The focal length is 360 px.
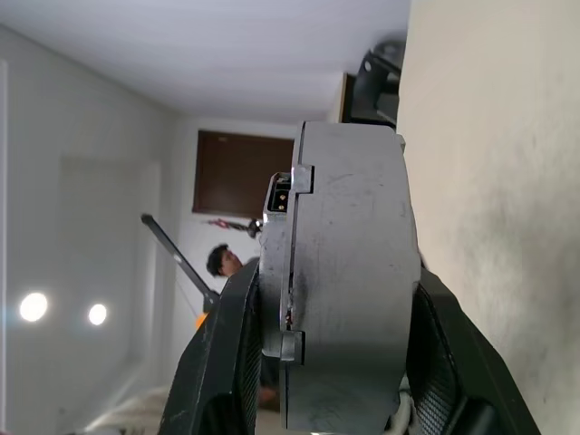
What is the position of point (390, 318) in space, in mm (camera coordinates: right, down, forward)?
(21, 20, 72)

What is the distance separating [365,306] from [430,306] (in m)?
0.014

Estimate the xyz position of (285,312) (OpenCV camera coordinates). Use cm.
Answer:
(0.0, 1.9, 7.4)

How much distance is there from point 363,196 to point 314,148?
2.1 cm

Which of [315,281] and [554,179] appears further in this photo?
[554,179]

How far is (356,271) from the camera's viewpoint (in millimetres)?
74

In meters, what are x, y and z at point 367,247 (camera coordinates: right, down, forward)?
(0.017, 0.006, 0.075)

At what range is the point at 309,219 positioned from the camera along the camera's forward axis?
79mm

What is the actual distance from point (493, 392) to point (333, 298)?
3.2cm

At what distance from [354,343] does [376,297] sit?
1.0cm

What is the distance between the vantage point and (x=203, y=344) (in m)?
0.067

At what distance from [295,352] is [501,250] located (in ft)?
0.613

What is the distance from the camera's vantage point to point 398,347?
0.072 metres

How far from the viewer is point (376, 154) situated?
9.2 centimetres

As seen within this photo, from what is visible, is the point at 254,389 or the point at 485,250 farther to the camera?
the point at 485,250

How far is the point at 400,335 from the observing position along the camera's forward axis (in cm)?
7.2

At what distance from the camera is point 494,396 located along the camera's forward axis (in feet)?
0.200

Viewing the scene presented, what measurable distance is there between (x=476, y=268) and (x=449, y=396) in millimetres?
199

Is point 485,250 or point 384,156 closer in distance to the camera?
point 384,156

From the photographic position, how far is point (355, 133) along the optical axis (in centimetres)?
9.9

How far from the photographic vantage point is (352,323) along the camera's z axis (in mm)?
73
